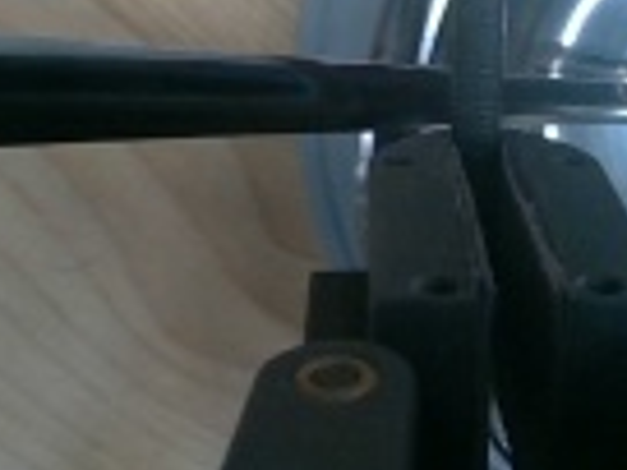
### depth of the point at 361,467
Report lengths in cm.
~6.3 centimetres

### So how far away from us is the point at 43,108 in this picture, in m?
~0.087 metres

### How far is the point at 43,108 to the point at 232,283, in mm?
~91 millimetres

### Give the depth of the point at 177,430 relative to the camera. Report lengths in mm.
~183 millimetres

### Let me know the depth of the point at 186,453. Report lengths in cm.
~18.4 centimetres

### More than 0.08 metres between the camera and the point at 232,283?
yes

